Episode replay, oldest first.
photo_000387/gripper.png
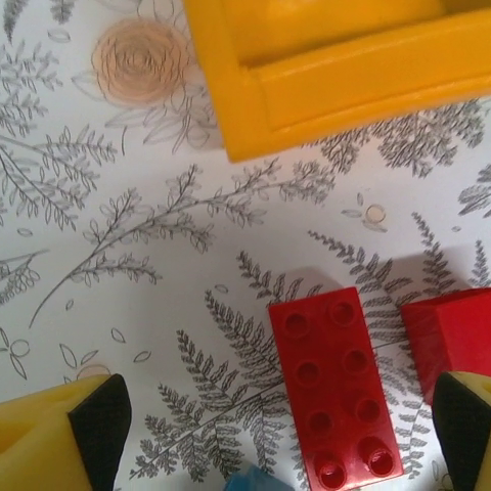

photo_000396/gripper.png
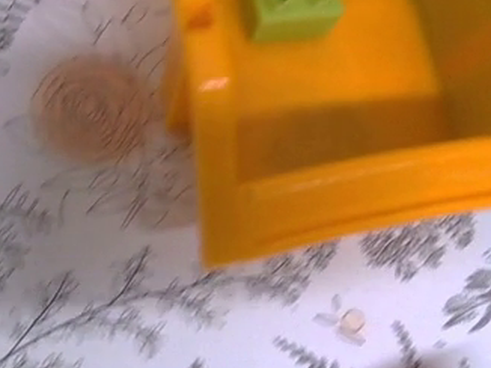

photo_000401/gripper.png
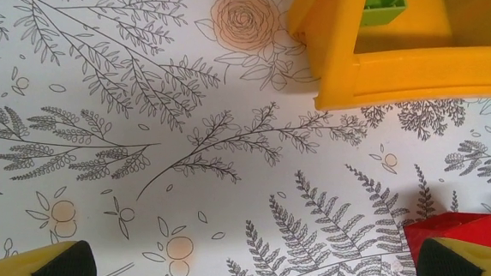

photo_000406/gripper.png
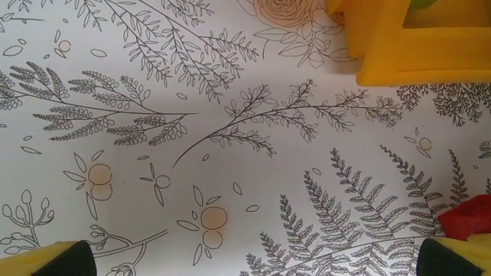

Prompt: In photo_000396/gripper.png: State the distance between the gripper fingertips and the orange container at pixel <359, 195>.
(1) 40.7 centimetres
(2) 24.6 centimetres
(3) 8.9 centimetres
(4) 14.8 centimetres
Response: 3

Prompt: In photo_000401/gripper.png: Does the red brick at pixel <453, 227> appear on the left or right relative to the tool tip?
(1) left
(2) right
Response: 2

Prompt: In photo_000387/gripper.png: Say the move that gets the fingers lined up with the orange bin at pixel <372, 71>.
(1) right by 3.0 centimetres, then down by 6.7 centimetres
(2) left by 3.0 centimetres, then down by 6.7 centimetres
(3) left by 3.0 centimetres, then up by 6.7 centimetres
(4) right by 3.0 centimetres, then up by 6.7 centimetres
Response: 4

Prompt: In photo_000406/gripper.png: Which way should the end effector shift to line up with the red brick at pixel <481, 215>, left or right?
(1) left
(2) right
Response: 2

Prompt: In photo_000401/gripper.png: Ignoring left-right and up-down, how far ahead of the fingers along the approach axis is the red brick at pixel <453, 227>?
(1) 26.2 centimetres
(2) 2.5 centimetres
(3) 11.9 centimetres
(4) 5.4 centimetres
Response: 4

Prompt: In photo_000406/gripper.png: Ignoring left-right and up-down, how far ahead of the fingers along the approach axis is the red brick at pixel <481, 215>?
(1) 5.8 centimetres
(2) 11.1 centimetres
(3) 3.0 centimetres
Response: 1

